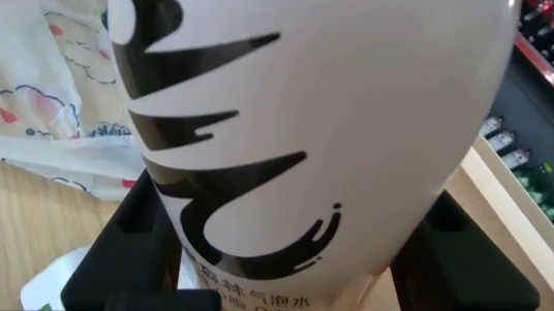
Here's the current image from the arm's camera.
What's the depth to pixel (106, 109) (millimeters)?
Estimated at 284 mm.
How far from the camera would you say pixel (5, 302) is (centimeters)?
17.6 cm, roughly.
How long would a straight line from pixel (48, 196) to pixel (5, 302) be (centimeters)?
It's about 6.6 cm.
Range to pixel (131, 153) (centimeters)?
25.9 cm.
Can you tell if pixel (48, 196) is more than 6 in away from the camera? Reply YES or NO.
YES
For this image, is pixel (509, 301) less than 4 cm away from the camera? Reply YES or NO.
NO
